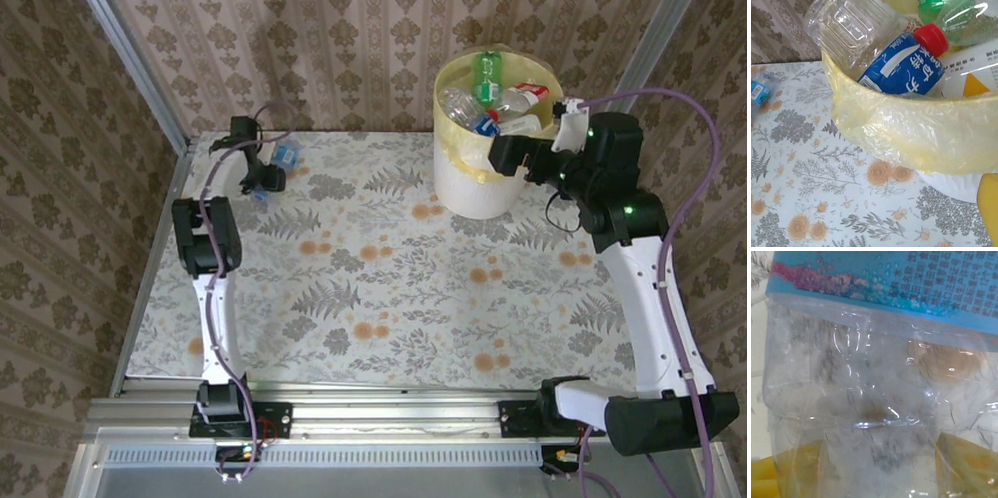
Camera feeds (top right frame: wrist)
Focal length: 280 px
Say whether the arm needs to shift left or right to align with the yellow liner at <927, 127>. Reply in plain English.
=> To center on the yellow liner at <927, 127>, the arm must translate right.
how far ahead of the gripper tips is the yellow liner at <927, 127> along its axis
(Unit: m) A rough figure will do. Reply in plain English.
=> Looking down the gripper's axis, the fingertips are behind the yellow liner at <927, 127> by 0.09 meters.
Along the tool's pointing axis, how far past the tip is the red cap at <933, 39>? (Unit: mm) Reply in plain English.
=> Counting only the direction the gripper points, the red cap at <933, 39> is ahead of the jaw tips by 161 millimeters.
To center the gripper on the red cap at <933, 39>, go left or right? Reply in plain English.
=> Horizontally, the red cap at <933, 39> is offset from the gripper to the right.
